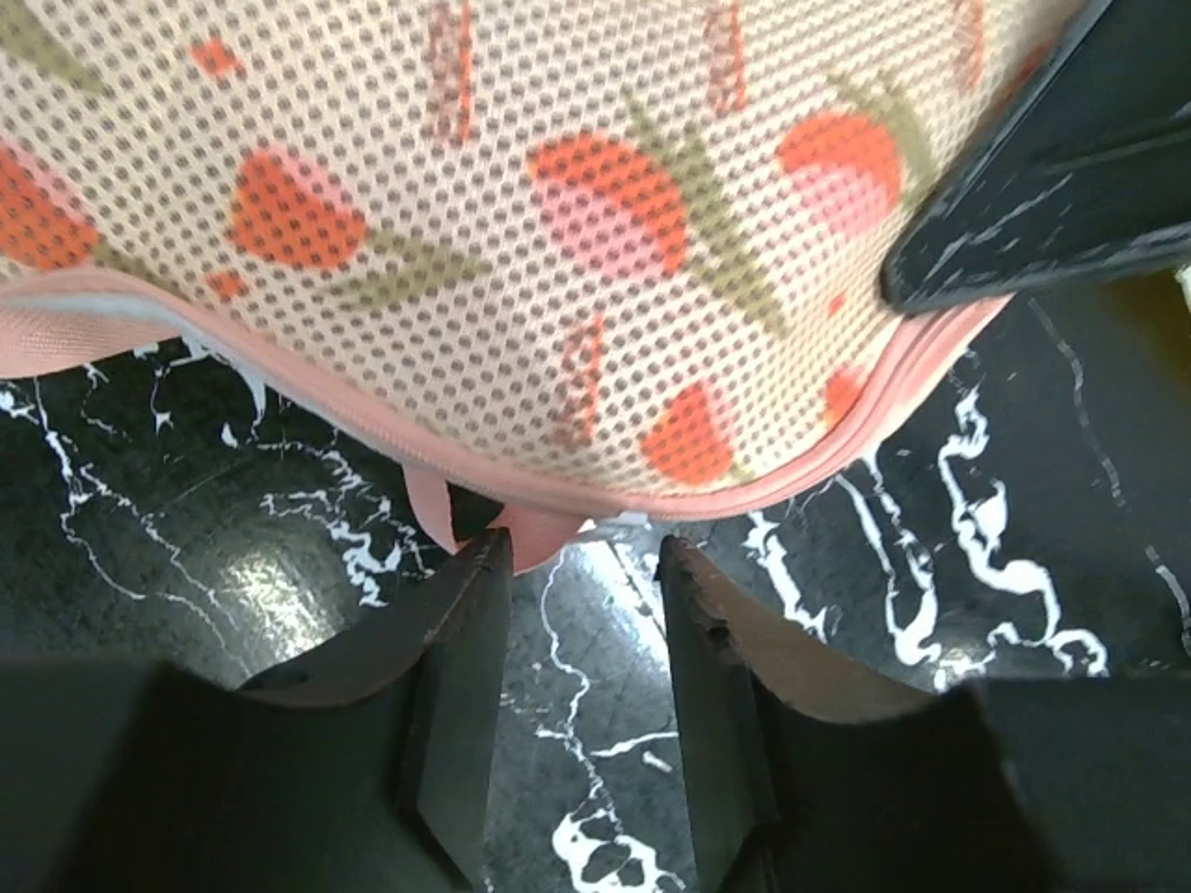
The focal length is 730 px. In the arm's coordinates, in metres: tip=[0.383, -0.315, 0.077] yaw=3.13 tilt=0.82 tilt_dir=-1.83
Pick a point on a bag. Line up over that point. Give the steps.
Bag: pixel (555, 246)
Going straight down, the gripper lands at: (534, 503)
Error right in the image ≈ -0.013 m (measured parallel to the ground, though from here the point appears right of the landing spot)
Error up in the image ≈ 0.056 m
Image right, in the arm's axes = (cos(yaw), sin(yaw)) = (cos(3.13), sin(3.13)) = (-1.000, 0.012)
Image up, in the arm's axes = (-sin(yaw), cos(yaw)) = (-0.012, -1.000)
Move = error right × image right + error up × image up = -0.013 × (-1.000, 0.012) + 0.056 × (-0.012, -1.000) = (0.012, -0.056) m
Target = tip + move = (0.383, -0.315) + (0.012, -0.056) = (0.395, -0.371) m
Length of the move = √(0.012² + (-0.056)²) = 0.057 m
Lined up to begin with (within 0.02 m)? 0.057 ≥ 0.02, so no
